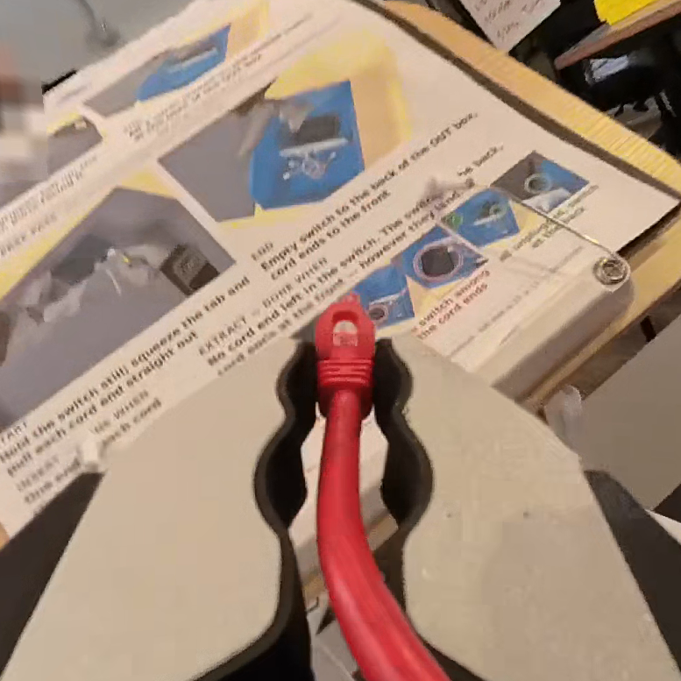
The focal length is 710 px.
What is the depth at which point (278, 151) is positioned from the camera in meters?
0.342

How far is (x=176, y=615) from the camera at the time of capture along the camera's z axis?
0.072 metres

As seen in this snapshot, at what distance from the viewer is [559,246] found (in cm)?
28.2

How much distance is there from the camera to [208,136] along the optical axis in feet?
1.165

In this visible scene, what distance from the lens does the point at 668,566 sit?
3.03 inches

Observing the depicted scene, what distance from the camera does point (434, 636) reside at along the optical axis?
69 mm

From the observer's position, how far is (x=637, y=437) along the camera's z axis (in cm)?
46.5

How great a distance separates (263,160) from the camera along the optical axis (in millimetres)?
341

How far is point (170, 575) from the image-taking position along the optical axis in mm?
76
